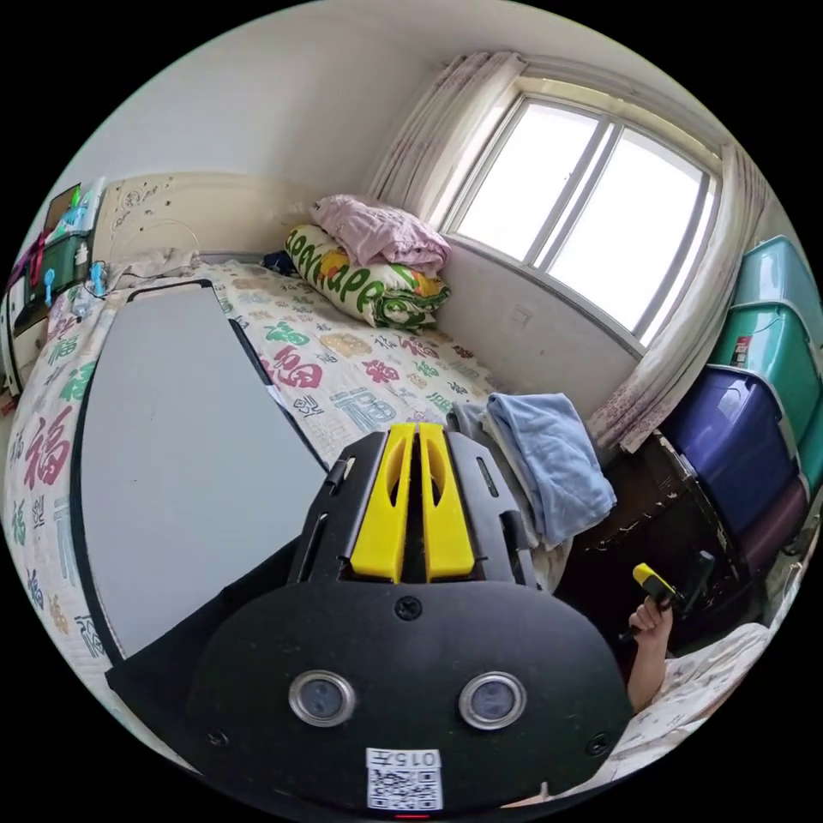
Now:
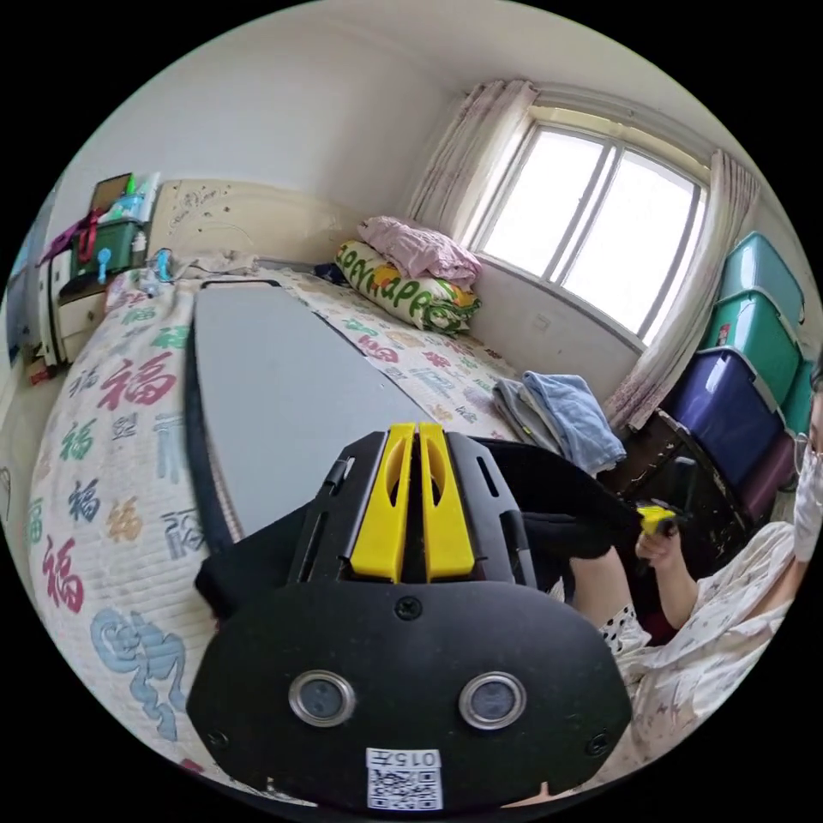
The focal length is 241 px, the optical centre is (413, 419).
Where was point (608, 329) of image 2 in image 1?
[601, 327]
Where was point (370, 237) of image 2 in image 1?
[322, 218]
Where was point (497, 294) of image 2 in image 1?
[470, 281]
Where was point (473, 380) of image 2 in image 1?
[428, 396]
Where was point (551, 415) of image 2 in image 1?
[521, 459]
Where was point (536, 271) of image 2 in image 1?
[516, 254]
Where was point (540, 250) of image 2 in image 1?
[521, 232]
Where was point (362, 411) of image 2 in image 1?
[234, 489]
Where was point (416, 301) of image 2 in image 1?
[364, 293]
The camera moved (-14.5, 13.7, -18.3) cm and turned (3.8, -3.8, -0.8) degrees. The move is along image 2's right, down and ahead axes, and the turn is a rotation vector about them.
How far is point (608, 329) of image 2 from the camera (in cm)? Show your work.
Same point in image 1: (601, 327)
Lens distortion: too large to triangulate
Depth ≈ 98.3 cm
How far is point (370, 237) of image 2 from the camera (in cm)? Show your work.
Same point in image 1: (322, 218)
Lens distortion: too large to triangulate
Depth ≈ 128.7 cm
